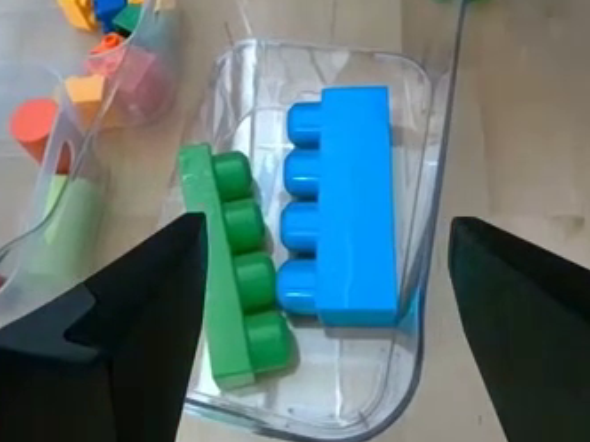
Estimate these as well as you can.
Along its longest axis, how long is the blue block at (338, 221)?
Options: 0.131 meters | 0.667 meters | 0.225 meters | 0.388 meters
0.131 meters
What's the grasp width for the blue block at (338, 221)?
Options: 0.084 meters | 0.054 meters
0.054 meters
Between the green four-stud block at (244, 322) and the blue block at (338, 221), what's the distance?
Options: 0.304 meters | 0.144 meters | 0.032 meters | 0.068 meters
0.068 meters
